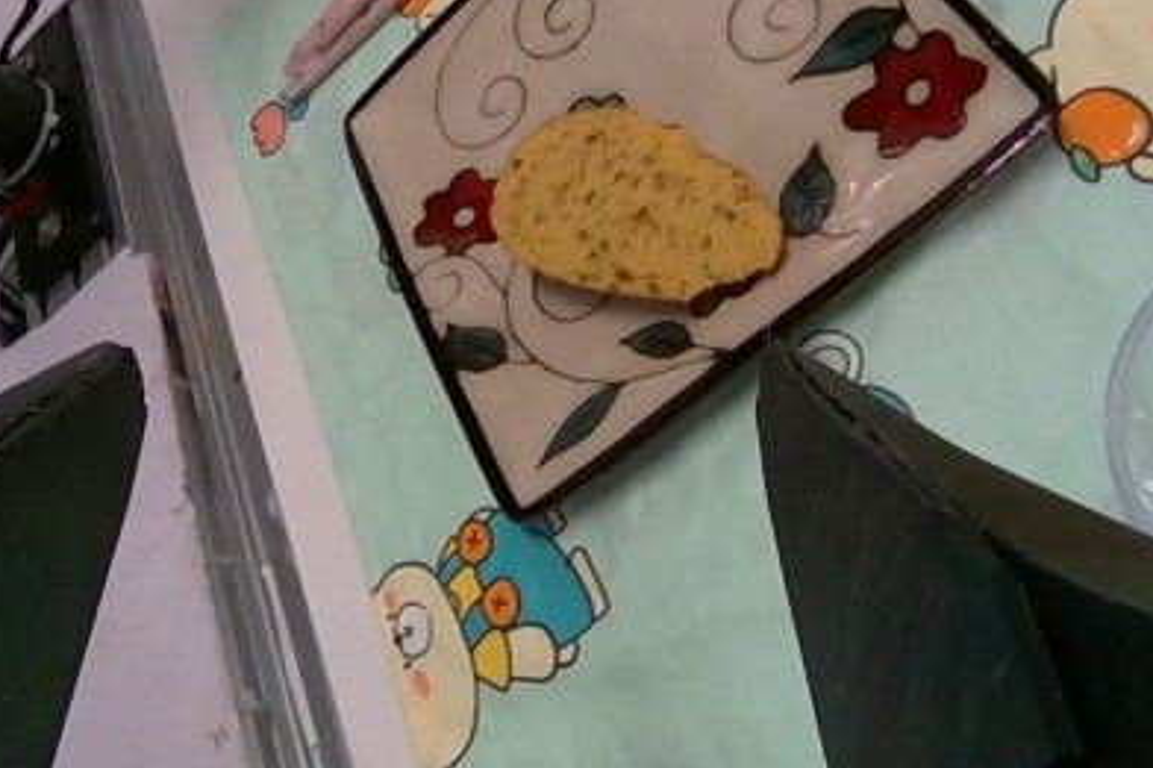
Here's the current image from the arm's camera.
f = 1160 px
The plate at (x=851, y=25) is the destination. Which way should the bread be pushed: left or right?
Right.
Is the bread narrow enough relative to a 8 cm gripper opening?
Yes.
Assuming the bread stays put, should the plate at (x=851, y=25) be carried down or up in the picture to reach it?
Down.
